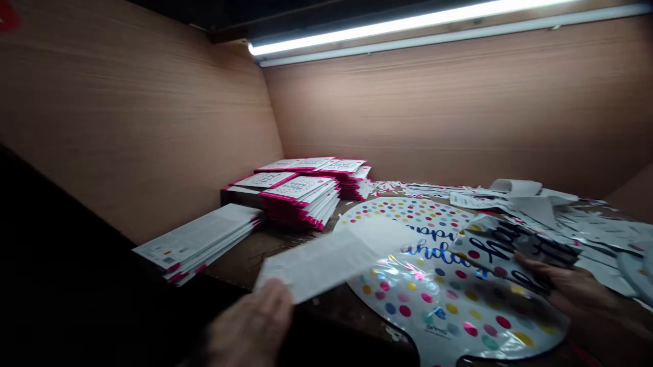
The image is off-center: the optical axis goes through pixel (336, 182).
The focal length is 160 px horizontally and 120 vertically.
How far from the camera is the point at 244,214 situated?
0.45 meters

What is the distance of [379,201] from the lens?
56.6 cm

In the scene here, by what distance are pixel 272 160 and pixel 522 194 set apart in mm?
902

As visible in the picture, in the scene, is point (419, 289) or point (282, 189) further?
point (282, 189)

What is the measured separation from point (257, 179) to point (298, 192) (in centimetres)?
21.2

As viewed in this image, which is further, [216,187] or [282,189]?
[216,187]

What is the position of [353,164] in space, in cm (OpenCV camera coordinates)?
(6.3, -8.7, 59.2)

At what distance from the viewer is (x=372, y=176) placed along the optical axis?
72.7cm

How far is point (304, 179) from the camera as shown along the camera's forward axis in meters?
0.51

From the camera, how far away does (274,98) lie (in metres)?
0.64

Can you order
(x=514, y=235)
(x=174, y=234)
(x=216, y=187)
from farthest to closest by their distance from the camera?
(x=216, y=187), (x=174, y=234), (x=514, y=235)

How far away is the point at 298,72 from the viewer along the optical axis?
570 millimetres

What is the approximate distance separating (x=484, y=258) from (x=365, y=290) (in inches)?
8.49

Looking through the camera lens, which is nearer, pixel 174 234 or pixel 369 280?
pixel 369 280

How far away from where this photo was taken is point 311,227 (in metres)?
0.42

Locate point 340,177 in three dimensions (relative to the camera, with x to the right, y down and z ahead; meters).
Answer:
(0.014, -0.023, 0.533)

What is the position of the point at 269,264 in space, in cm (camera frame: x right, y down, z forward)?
(-10.7, 17.3, 25.6)

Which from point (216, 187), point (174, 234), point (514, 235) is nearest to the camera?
point (514, 235)

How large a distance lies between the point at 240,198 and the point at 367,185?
0.47 meters

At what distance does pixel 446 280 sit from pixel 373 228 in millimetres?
188

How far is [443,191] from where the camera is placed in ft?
1.96

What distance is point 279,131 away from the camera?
0.70 metres

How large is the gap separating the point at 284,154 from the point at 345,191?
0.42m
